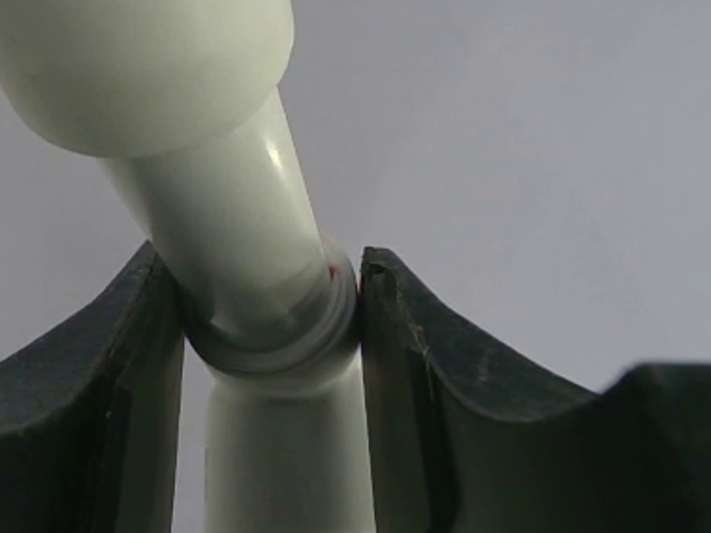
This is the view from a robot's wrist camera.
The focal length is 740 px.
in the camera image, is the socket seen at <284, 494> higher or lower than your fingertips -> Lower.
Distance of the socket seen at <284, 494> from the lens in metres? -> 0.132 meters.
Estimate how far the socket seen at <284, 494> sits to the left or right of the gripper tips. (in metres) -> Right by 0.002 meters.
